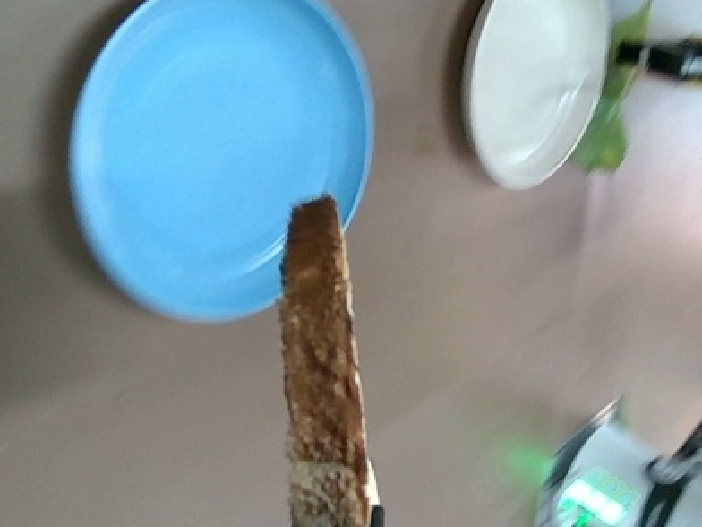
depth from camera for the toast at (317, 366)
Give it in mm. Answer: ~128 millimeters
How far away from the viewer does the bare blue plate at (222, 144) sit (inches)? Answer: ~16.6 inches
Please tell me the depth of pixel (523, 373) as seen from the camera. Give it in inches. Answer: ~31.7 inches
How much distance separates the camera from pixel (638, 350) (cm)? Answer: ~105.7 centimeters
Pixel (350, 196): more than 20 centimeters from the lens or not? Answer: yes
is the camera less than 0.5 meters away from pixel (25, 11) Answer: yes
